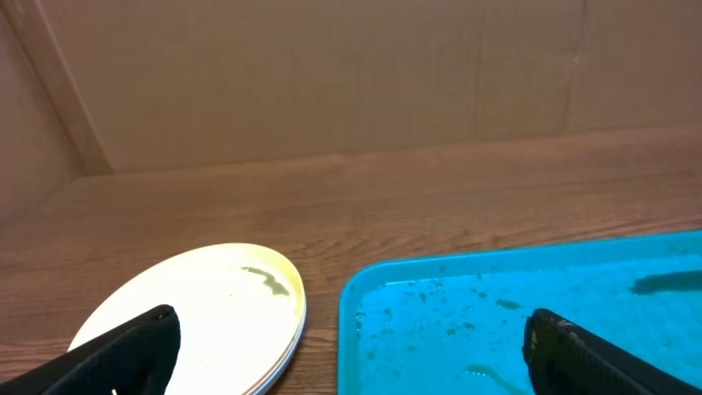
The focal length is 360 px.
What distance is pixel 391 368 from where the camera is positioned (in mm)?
261

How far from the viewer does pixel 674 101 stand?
56.6cm

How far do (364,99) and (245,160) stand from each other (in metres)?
0.240

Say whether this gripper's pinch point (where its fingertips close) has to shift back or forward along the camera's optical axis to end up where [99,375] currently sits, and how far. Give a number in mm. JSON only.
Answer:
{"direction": "back", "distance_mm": 29}

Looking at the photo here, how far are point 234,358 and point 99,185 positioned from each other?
1.674 feet

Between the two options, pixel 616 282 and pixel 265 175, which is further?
pixel 265 175

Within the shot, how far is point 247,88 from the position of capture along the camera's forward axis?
22.88 inches

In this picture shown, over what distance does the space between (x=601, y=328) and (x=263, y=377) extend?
0.831 feet

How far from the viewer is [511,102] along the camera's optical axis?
57.6cm

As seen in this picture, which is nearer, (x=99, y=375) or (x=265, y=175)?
(x=99, y=375)

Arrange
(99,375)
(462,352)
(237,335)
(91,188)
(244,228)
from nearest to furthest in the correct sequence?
(99,375)
(462,352)
(237,335)
(244,228)
(91,188)

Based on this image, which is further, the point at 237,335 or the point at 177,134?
the point at 177,134

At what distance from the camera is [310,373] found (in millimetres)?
268

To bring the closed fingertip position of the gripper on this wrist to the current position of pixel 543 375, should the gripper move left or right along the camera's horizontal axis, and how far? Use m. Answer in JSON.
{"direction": "right", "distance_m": 0.048}

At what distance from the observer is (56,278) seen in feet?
1.327

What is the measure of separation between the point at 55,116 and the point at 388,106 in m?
0.582

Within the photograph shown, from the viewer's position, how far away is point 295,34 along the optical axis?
539mm

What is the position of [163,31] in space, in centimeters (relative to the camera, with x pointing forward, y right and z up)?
(54.3, -29.0, 25.8)

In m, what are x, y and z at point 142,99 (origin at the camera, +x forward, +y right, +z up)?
(0.598, -0.357, 0.168)

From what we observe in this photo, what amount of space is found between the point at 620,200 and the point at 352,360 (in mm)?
370

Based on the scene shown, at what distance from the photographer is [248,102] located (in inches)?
23.37

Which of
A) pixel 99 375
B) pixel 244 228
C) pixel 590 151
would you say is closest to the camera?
pixel 99 375

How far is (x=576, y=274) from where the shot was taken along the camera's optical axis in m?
0.320

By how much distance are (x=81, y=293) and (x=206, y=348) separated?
0.191 metres

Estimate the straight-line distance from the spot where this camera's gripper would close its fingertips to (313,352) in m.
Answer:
0.211

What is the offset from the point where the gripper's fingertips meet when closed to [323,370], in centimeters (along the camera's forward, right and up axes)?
(17.4, -2.2, -9.6)

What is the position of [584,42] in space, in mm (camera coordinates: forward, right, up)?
(529, 347, 235)
